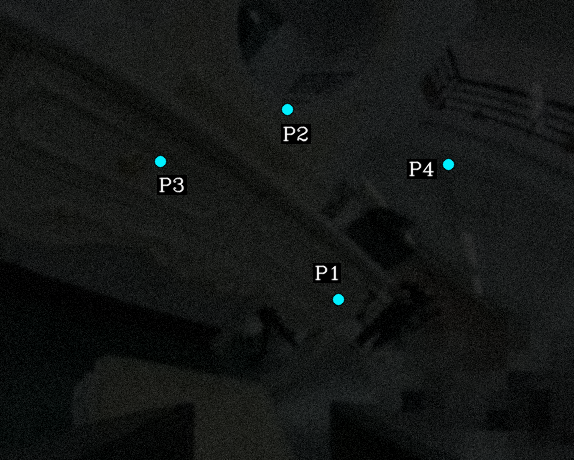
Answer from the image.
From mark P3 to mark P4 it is three hundred seventy-seven centimetres.
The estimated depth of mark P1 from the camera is sixty-two centimetres.
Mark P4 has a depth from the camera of three hundred twenty-one centimetres.
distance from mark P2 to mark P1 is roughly fifty-seven centimetres
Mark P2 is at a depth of seventy-eight centimetres.
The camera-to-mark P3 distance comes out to thirty-two centimetres.
